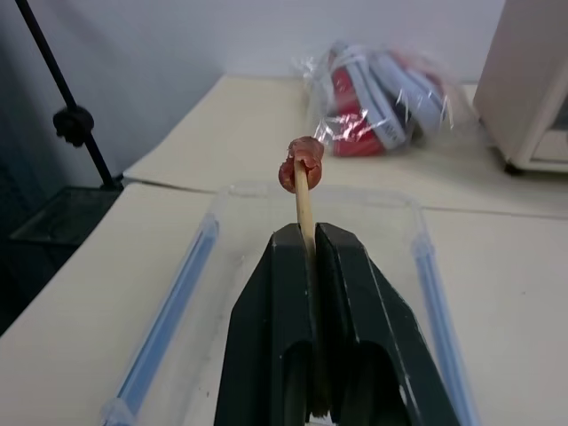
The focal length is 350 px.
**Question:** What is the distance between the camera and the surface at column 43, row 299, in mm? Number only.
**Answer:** 257

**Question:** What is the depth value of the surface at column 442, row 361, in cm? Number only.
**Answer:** 19.4

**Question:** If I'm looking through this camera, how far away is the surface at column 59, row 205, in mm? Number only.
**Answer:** 756

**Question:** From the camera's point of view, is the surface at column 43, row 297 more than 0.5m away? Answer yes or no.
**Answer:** no

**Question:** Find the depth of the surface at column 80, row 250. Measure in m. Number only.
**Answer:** 0.298

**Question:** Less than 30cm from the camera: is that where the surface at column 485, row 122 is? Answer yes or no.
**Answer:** no

